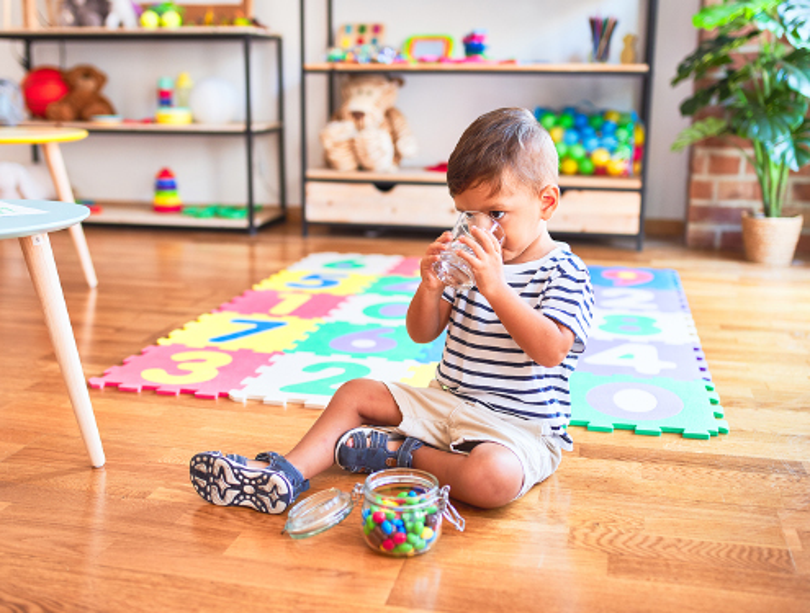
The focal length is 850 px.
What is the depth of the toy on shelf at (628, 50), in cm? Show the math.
Edges: (628, 33), (627, 63)
True span ≈ 11.0 cm
Apparent span = sqrt((628 - 627)^2 + (63 - 33)^2) = 30 px
Depth = focal length * true span / apparent span = 850 * 11.0 / 30 = 311.7 cm
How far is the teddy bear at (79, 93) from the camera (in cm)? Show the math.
Edges: (46, 112), (115, 112)
True span ≈ 27.6 cm
Apparent span = 115 - 46 = 69 px
Depth = focal length * true span / apparent span = 850 * 27.6 / 69 = 340.0 cm
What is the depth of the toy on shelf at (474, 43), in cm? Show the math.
Edges: (474, 29), (474, 56)
True span ≈ 9.6 cm
Apparent span = 56 - 29 = 27 px
Depth = focal length * true span / apparent span = 850 * 9.6 / 27 = 302.2 cm
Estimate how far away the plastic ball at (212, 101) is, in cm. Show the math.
Edges: (189, 103), (241, 103)
True span ≈ 20.6 cm
Apparent span = 241 - 189 = 52 px
Depth = focal length * true span / apparent span = 850 * 20.6 / 52 = 336.7 cm
